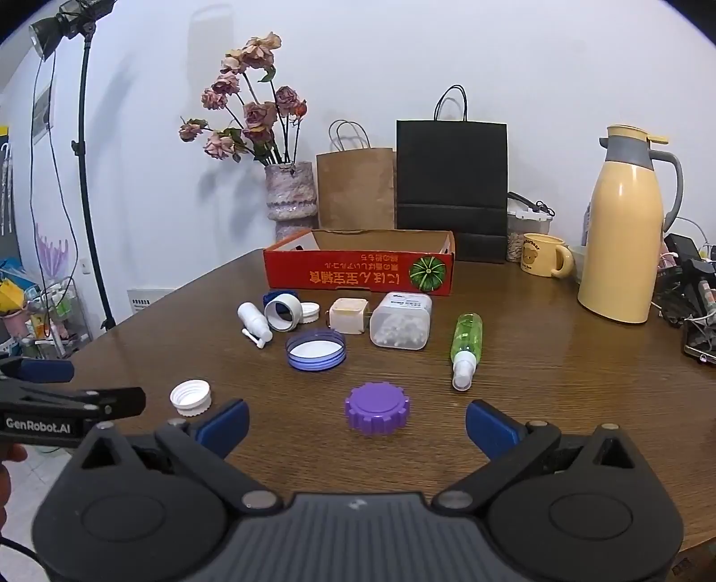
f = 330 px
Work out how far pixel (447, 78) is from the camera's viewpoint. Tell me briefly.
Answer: Looks like 25.7 in.
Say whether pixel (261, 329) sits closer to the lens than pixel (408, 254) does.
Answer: yes
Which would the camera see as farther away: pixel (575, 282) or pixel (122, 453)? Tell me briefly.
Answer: Pixel (575, 282) is farther.
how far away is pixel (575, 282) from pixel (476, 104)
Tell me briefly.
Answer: Straight line: 19.6 in.
